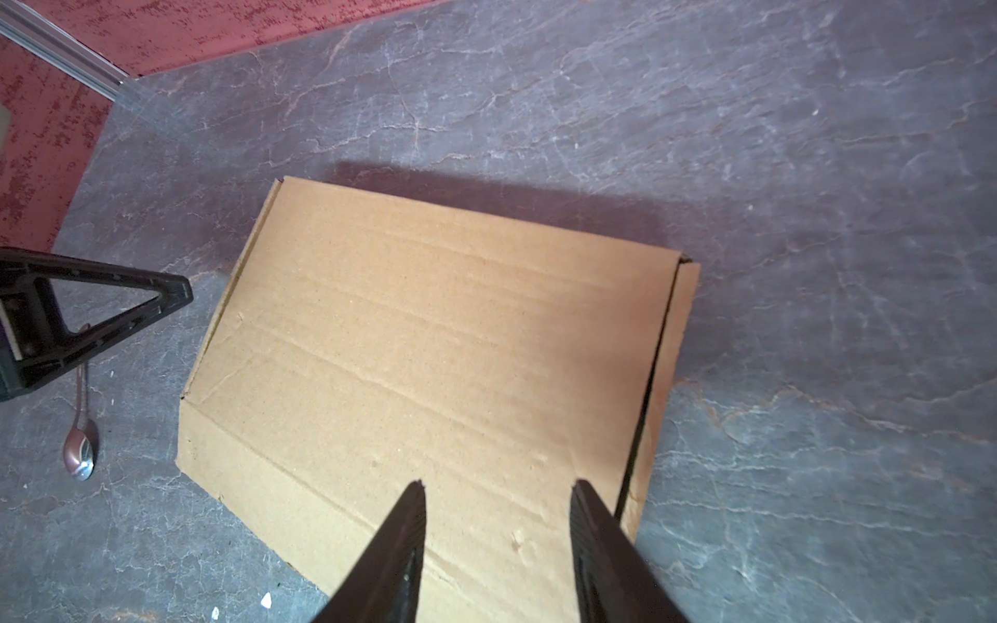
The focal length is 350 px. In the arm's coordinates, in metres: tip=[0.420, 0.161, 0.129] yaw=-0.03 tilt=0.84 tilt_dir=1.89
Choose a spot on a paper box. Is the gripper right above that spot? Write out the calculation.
Paper box: pixel (448, 347)
Where the gripper would land: (545, 475)
Error right in the picture ≈ -0.048 m
Error up in the picture ≈ 0.055 m
Picture right, in the arm's axes = (cos(yaw), sin(yaw)) = (cos(-0.03), sin(-0.03)) = (1.000, -0.030)
Picture up, in the arm's axes = (-sin(yaw), cos(yaw)) = (0.030, 1.000)
Move = error right × picture right + error up × picture up = -0.048 × (1.000, -0.030) + 0.055 × (0.030, 1.000) = (-0.046, 0.056) m
Goal = tip + move = (0.420, 0.161) + (-0.046, 0.056) = (0.374, 0.217) m
Length of the move = √((-0.046)² + 0.056²) = 0.072 m
Lined up (within 0.02 m)? 0.072 ≥ 0.02, so no
